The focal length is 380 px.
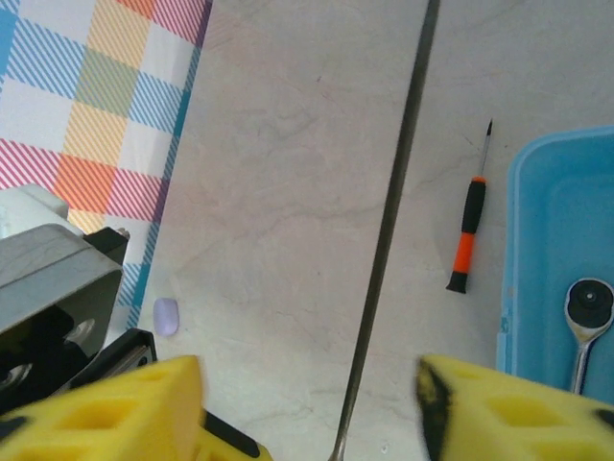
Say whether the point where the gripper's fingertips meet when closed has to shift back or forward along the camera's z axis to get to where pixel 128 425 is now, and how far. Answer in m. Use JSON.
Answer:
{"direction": "back", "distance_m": 0.032}

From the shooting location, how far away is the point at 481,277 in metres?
0.302

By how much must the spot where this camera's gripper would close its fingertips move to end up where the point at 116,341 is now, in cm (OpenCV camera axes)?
(-7.8, 1.0, 6.2)

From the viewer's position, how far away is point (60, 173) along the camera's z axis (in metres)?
0.613

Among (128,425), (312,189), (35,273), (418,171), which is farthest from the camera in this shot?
(312,189)

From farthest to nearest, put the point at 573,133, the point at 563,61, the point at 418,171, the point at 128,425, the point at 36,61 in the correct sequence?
1. the point at 36,61
2. the point at 418,171
3. the point at 563,61
4. the point at 573,133
5. the point at 128,425

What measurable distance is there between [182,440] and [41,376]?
2.03 inches

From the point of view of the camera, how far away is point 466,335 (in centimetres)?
30.3

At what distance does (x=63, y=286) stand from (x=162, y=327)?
1.783 feet

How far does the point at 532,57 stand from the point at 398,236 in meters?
0.181

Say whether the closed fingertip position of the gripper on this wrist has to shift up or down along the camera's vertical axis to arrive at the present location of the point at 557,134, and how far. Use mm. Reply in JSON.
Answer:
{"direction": "up", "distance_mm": 91}

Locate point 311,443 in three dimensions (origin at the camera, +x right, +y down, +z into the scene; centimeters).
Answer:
(0.9, 22.1, 39.2)

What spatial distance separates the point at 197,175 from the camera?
0.620 meters

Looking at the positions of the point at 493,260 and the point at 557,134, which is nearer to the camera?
the point at 557,134

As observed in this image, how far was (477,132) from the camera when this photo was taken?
1.047 feet

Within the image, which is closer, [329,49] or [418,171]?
[418,171]

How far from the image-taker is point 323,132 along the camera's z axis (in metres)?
0.440

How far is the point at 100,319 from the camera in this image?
0.368 ft

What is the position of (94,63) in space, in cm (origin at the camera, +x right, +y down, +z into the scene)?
(-34.0, -27.4, 61.0)

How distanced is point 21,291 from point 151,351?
0.298ft

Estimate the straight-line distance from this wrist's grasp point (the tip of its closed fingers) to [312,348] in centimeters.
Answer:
32.9

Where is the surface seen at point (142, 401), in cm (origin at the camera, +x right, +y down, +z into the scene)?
(-2.9, 3.1, 6.8)

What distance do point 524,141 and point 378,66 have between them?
17.6cm

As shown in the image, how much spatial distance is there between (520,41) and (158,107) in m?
0.600

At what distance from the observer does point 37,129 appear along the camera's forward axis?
0.577 metres

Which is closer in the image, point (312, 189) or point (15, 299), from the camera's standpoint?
point (15, 299)

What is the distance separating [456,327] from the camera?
31.0cm
